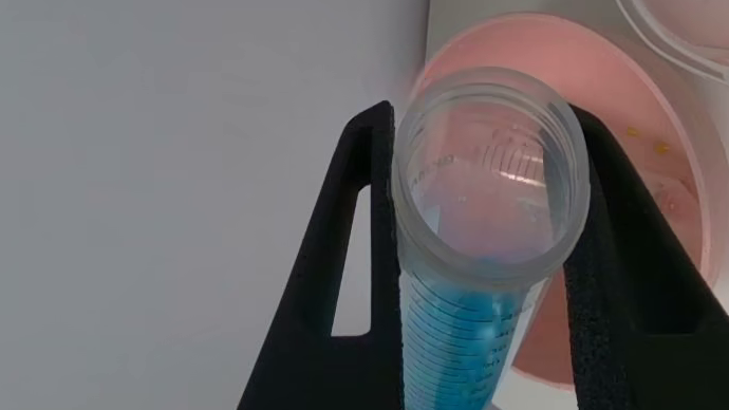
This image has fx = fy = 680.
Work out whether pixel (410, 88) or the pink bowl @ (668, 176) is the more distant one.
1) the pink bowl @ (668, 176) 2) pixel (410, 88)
2)
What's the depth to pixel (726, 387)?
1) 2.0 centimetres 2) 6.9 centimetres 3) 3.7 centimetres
2)
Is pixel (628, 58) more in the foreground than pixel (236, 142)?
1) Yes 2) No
1)
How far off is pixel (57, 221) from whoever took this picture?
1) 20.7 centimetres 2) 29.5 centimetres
2)
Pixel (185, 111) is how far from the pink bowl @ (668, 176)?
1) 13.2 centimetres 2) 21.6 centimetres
2)
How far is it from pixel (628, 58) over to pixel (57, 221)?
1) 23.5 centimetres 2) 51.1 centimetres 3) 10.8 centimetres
1)
